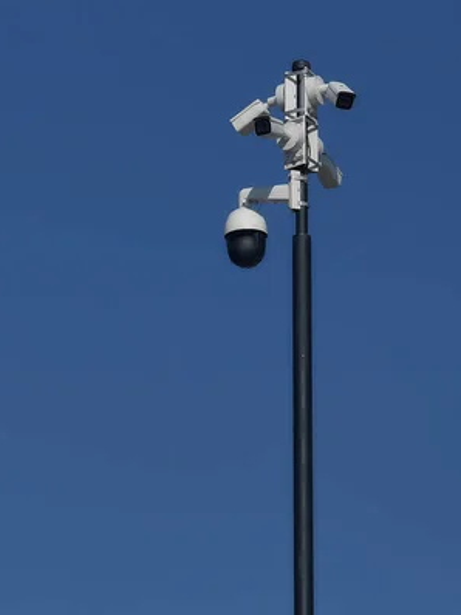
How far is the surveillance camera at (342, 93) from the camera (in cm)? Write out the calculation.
Edge pixels: (325, 90), (355, 100)
Real size ≈ 26.4 cm
Size in the image = √((355 − 325)² + (100 − 90)²) = 32 px
Focal length ≈ 2280 px
Distance from the camera = focal length × real size / size in the image = 2280 × 26.4 / 32 = 1881.0 cm
